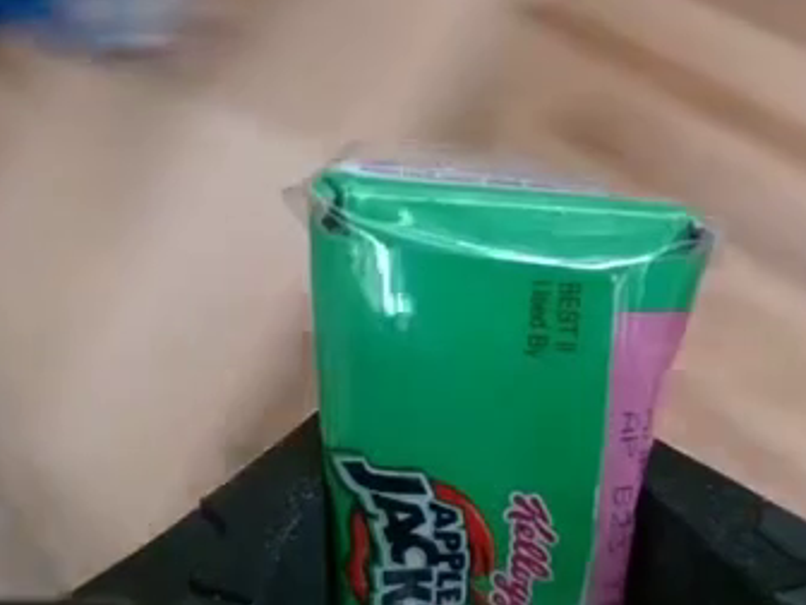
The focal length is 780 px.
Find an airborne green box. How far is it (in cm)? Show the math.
Location: (497, 423)
Edges: (322, 448), (648, 448)
Apparent size = 648 - 322 = 326 px
Real size: about 3.2 cm
Depth = focal length * real size / apparent size = 780 * 3.2 / 326 = 7.7 cm
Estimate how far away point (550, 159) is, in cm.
39.0
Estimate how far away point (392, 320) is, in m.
0.072
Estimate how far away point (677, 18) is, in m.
0.363
